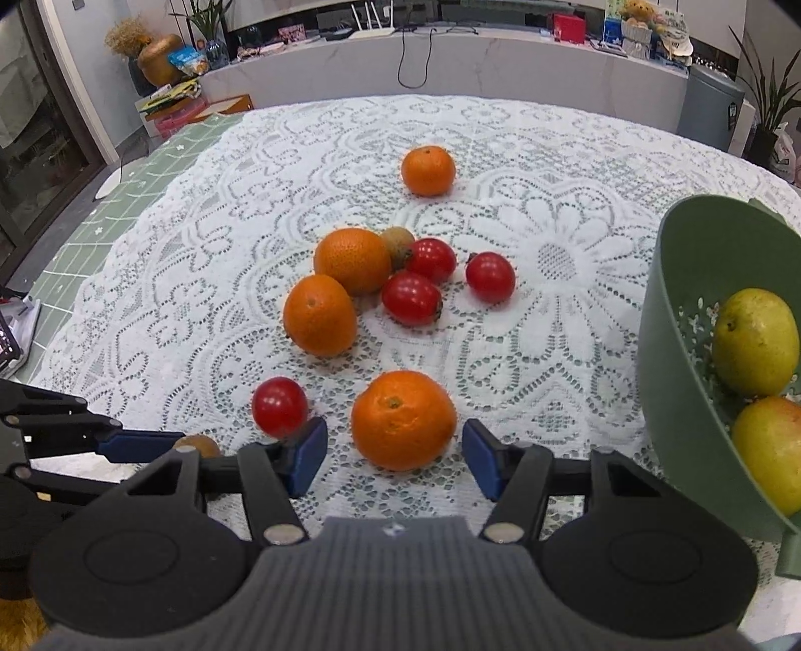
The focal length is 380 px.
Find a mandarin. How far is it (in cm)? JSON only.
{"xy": [404, 416], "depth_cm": 15.0}
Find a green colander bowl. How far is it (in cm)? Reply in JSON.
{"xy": [699, 453], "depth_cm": 9.6}
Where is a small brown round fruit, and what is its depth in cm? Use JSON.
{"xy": [399, 240], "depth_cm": 23.4}
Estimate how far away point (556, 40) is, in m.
1.069
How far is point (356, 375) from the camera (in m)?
0.208
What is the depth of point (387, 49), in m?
1.261
